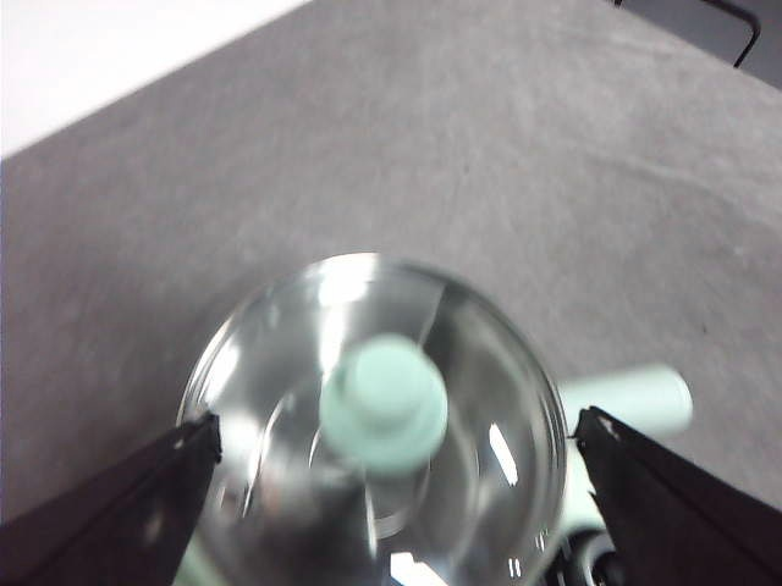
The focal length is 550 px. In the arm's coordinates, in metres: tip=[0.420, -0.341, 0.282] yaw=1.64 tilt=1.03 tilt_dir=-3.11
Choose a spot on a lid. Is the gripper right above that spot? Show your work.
Lid: pixel (351, 446)
Spot straight below the gripper: (387, 570)
Gap right in the picture ≈ -0.015 m
Gap up in the picture ≈ 0.030 m
Picture right, in the arm's axes = (cos(yaw), sin(yaw)) = (cos(1.64), sin(1.64)) = (-0.069, 0.998)
Picture up, in the arm's axes = (-sin(yaw), cos(yaw)) = (-0.998, -0.069)
Move = gap right × picture right + gap up × picture up = -0.015 × (-0.069, 0.998) + 0.030 × (-0.998, -0.069) = (-0.029, -0.017) m
Goal = tip + move = (0.420, -0.341) + (-0.029, -0.017) = (0.391, -0.358) m
Distance to move = √((-0.029)² + (-0.017)²) = 0.034 m
Lined up (within 0.02 m)? 0.034 ≥ 0.02, so no
